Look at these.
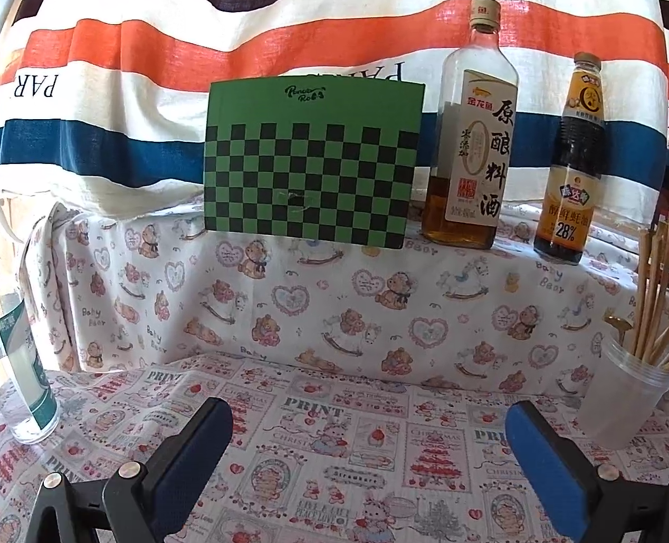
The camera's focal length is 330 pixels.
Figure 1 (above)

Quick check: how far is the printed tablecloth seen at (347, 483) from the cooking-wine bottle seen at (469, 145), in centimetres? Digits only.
28.1
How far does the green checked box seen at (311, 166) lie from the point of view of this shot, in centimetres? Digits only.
23.7
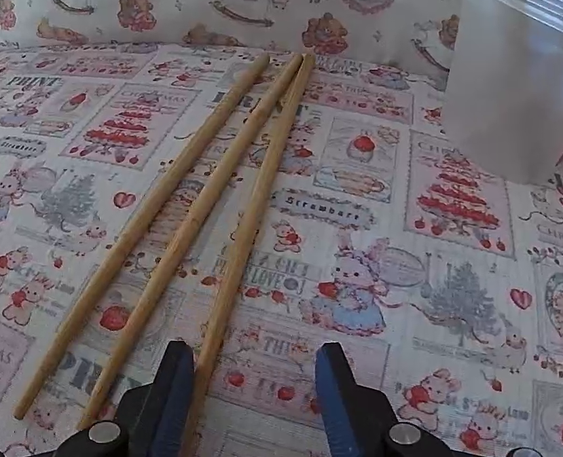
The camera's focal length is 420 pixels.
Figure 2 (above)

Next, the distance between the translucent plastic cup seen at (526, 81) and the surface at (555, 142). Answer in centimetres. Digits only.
4.0
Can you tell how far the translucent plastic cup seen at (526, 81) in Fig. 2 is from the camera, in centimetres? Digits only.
15.1
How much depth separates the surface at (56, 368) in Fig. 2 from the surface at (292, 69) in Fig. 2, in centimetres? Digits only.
12.2
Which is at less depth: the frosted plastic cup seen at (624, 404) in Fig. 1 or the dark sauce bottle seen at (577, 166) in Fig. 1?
frosted plastic cup
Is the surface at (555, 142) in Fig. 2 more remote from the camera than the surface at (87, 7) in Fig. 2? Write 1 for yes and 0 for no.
0
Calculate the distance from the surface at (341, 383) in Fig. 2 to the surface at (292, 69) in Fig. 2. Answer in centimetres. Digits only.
20.4
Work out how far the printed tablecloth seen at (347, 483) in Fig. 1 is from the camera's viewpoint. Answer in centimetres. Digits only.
19.3
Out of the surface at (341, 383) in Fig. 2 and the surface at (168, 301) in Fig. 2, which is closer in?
surface at (341, 383) in Fig. 2
